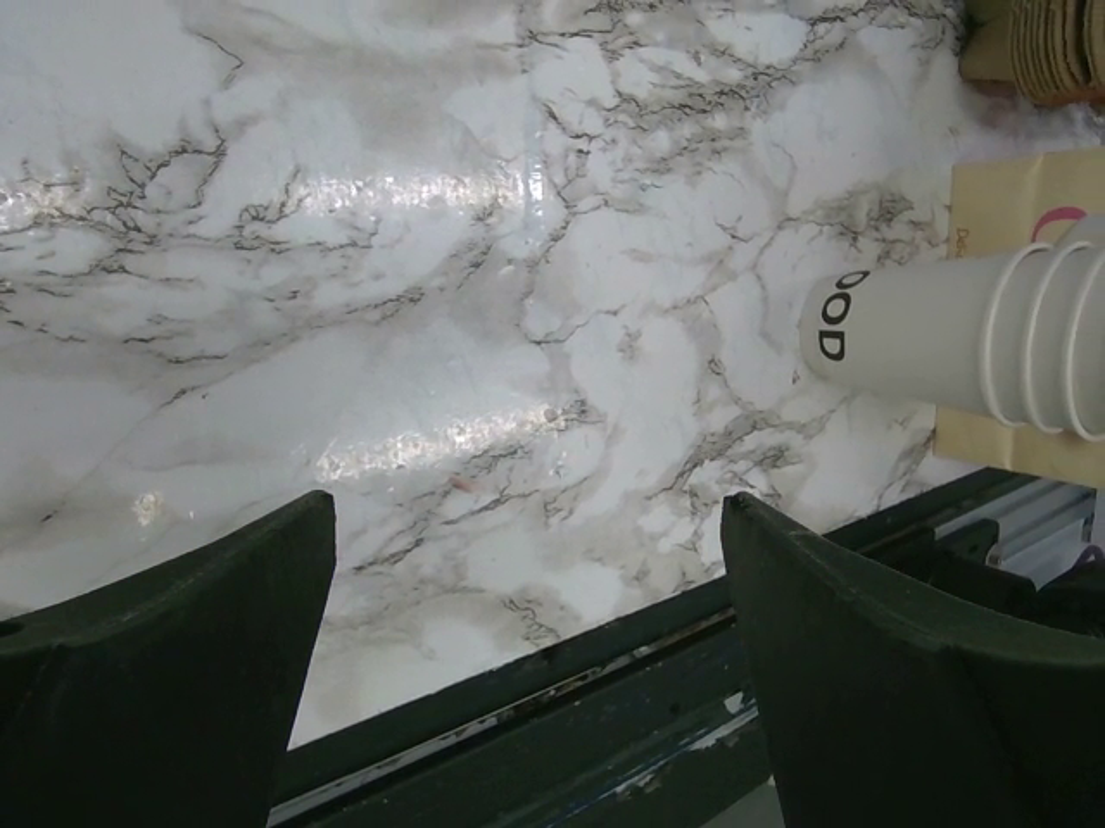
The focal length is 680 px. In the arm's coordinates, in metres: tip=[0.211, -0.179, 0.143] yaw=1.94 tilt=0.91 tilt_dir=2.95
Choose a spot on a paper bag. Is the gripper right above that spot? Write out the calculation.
Paper bag: pixel (1010, 206)
Spot straight below the gripper: (345, 430)
Gap right in the image ≈ 0.414 m
Gap up in the image ≈ 0.115 m
Image right, in the arm's axes = (cos(yaw), sin(yaw)) = (cos(1.94), sin(1.94)) = (-0.361, 0.933)
Image up, in the arm's axes = (-sin(yaw), cos(yaw)) = (-0.933, -0.361)
Move = gap right * image right + gap up * image up = 0.414 * (-0.361, 0.933) + 0.115 * (-0.933, -0.361) = (-0.257, 0.345) m
New position = tip + move = (0.211, -0.179) + (-0.257, 0.345) = (-0.046, 0.166) m
Distance to move = sqrt((-0.257)^2 + 0.345^2) = 0.430 m
Lined up (within 0.02 m)? 0.430 >= 0.02, so no
